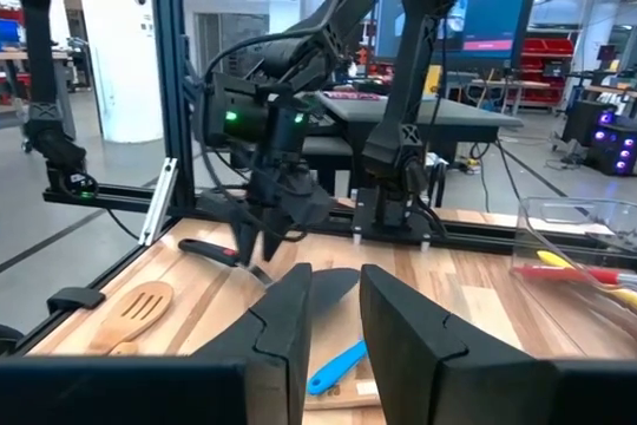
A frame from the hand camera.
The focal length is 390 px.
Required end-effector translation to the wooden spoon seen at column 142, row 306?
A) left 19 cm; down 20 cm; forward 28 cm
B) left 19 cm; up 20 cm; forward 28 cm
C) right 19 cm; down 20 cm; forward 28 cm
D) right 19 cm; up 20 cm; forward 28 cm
A
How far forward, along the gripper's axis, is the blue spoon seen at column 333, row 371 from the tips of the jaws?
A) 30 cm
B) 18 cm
B
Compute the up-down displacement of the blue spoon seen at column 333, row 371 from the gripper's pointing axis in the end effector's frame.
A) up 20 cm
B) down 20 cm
B
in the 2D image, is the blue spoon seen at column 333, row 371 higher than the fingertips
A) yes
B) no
B
